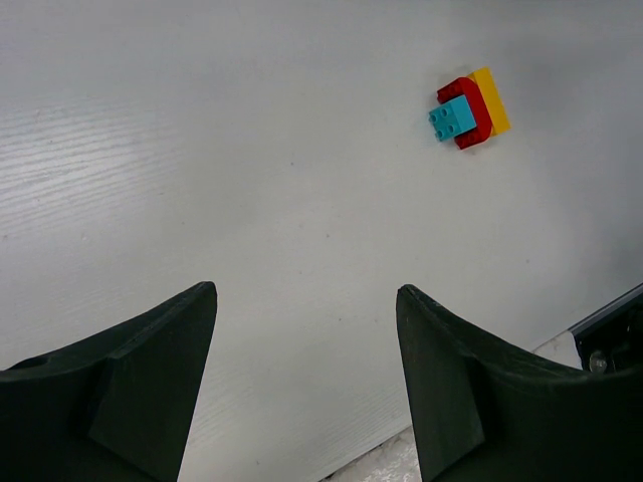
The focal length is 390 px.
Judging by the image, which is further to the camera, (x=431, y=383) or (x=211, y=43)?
(x=211, y=43)

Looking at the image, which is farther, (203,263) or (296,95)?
(296,95)

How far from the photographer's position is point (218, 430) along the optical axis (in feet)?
0.986

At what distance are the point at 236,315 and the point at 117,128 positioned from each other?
6.47 inches

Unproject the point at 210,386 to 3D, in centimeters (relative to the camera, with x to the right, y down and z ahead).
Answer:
(-8.2, 10.6, 29.9)

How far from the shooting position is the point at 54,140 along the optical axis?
0.268m

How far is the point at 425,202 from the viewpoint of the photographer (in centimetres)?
37.5

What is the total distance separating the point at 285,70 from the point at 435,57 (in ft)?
0.521

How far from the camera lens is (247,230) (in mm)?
313

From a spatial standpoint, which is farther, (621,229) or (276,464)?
(621,229)

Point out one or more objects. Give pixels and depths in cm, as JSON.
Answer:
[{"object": "white bench", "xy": [201, 151], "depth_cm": 30.3}]

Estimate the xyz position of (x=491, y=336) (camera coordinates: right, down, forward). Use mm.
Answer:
(42, 22, 95)

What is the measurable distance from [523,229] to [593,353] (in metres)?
0.167

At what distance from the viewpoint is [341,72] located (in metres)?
0.348

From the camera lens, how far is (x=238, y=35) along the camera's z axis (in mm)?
316

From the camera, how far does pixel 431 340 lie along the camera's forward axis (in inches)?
3.97

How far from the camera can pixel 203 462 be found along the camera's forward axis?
0.296 metres

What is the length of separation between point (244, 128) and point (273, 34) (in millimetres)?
86
